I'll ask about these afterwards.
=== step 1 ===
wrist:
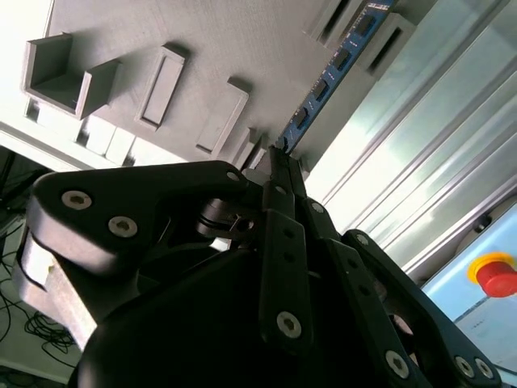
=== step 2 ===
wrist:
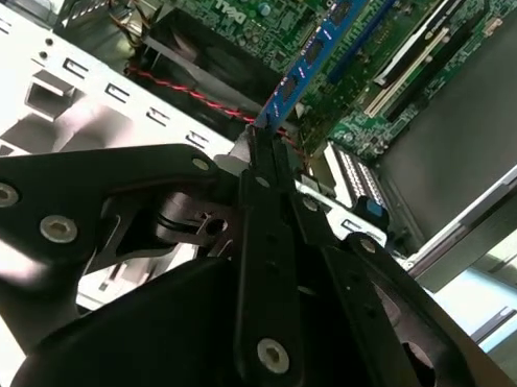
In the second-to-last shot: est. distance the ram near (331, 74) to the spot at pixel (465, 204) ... 19.8 centimeters.
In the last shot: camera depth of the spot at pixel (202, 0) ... 31.4 centimeters.
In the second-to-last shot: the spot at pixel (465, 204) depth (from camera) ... 27.5 centimeters.
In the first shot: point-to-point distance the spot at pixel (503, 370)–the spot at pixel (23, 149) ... 52.7 centimeters.
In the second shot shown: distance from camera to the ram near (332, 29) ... 15.9 centimeters.
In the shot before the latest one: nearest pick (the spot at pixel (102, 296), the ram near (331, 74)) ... The spot at pixel (102, 296).
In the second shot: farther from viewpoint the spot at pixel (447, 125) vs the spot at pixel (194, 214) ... The spot at pixel (447, 125).
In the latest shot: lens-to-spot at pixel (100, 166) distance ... 9.0 centimeters.
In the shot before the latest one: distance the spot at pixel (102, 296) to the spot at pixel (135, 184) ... 3.0 centimeters.
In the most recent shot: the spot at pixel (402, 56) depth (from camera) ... 27.0 centimeters.
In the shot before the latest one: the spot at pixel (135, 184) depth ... 8.5 centimeters.
